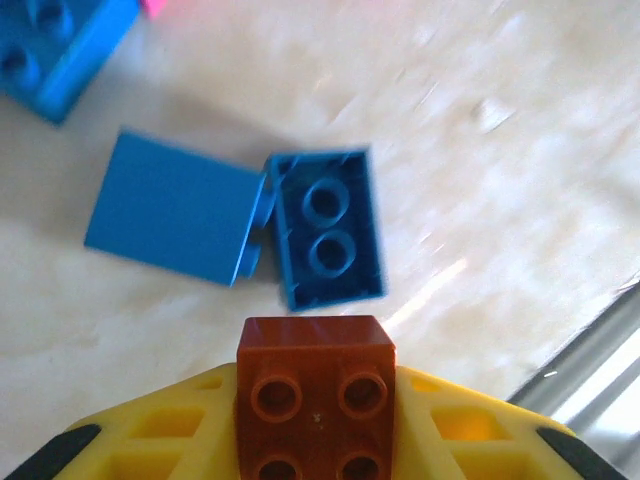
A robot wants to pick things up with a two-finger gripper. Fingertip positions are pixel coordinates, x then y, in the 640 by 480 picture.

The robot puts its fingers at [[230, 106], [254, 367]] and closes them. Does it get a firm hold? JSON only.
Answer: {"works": true}

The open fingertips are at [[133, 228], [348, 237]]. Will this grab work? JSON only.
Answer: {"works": false, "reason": "too_narrow"}

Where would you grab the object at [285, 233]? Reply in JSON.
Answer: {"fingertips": [[246, 127], [247, 339]]}

